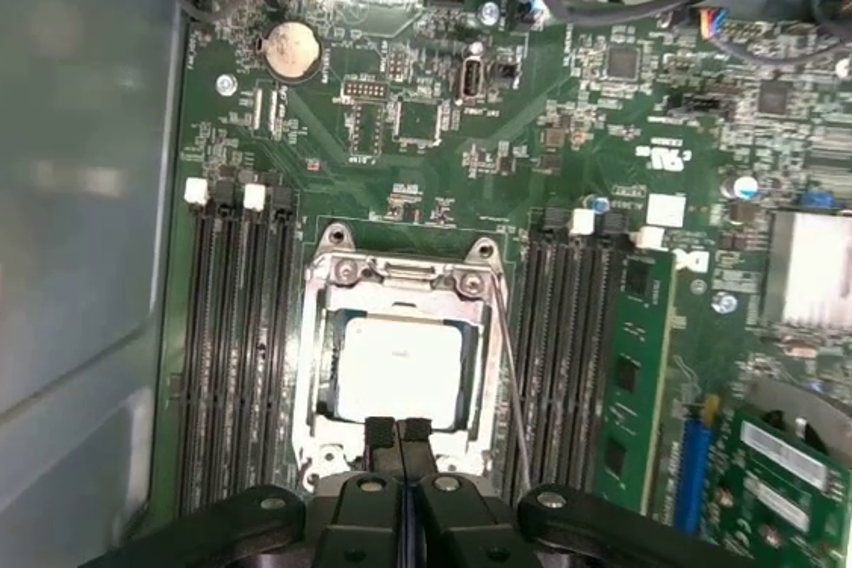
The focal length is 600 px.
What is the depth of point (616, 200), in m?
0.225
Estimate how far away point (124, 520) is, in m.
0.218
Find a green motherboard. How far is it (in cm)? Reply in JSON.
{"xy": [426, 121], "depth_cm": 22.4}
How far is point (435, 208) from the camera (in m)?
0.225
